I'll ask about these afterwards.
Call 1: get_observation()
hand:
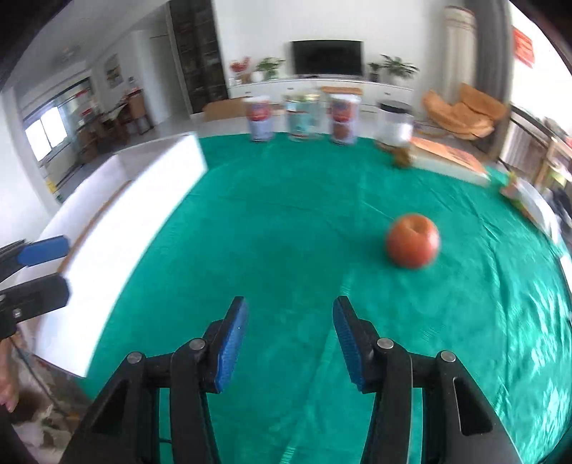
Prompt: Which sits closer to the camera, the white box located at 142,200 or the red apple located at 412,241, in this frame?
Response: The nearer one is the red apple.

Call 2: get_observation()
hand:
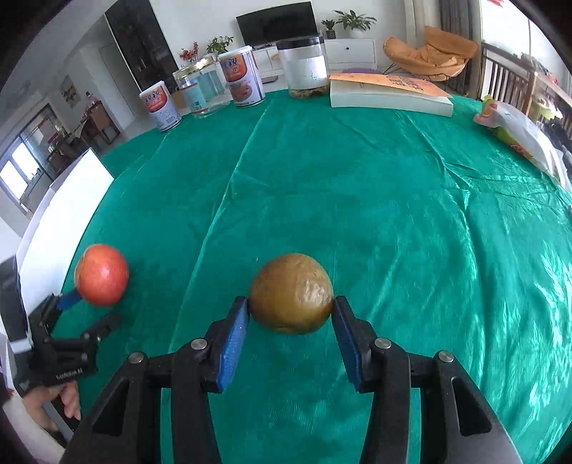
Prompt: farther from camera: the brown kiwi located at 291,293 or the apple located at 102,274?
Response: The apple lies farther out.

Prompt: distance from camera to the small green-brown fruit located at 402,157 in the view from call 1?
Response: About 37 cm.

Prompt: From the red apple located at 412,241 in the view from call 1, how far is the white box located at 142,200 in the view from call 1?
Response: roughly 38 cm

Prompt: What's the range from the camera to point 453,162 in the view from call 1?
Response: Estimated at 36 cm.

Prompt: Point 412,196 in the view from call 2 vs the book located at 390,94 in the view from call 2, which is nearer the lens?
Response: Point 412,196 in the view from call 2 is closest.

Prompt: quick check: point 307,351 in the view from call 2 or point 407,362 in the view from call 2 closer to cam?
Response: That's point 407,362 in the view from call 2.

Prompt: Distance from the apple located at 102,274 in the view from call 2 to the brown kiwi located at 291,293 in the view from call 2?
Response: 19 cm or so.

